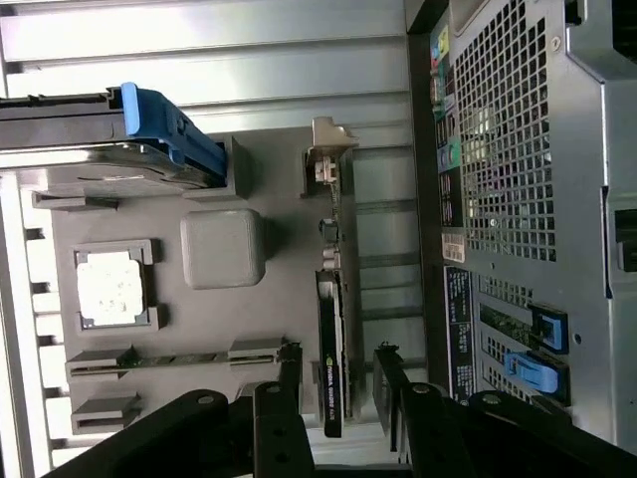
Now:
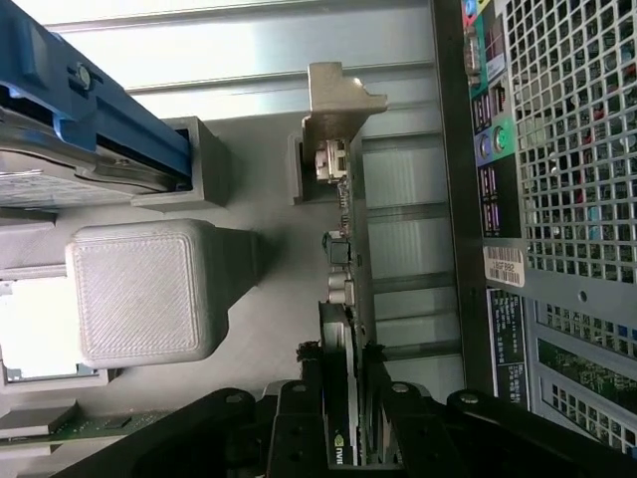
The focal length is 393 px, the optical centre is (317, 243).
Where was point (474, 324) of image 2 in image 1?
[434, 292]
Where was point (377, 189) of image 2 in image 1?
[364, 188]
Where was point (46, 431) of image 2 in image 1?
[114, 363]
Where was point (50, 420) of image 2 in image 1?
[116, 356]
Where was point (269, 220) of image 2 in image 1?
[280, 210]
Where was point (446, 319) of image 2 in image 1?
[413, 288]
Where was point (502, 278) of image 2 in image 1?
[452, 257]
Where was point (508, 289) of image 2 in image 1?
[456, 265]
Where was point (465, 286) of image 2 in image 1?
[427, 263]
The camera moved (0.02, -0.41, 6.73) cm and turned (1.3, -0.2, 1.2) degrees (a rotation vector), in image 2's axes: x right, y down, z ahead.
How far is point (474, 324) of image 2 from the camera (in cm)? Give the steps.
Match in image 1: (434, 292)
Lens distortion: small
With the camera's turn undone = (434, 292) rotated by (-1.3, 0.2, -1.2) degrees = (437, 299)
Disparity in x = 437 − 474 = -37 px
Pixels from centre = 437 − 317 = 120 px
Depth = (focal length × move right − pixels from centre × move ahead) ÷ disparity = (393 × 0.02 − 120 × 6.73) ÷ (-37) = (7.86 − 807.6) ÷ (-37) = -799.74 ÷ (-37) = 21.6 cm
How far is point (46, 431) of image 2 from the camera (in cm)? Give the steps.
Match in image 1: (114, 363)
Lens distortion: small
With the camera's turn undone = (114, 363) rotated by (-1.3, 0.2, -1.2) degrees = (117, 377)
Disparity in x = 117 − 46 = 71 px
Pixels from centre = 117 − 317 = -200 px
Depth = (focal length × move right − pixels from centre × move ahead) ÷ disparity = (393 × 0.02 − (-200) × 6.73) ÷ 71 = (7.86 − (-1346)) ÷ 71 = 1353.86 ÷ 71 = 19.1 cm
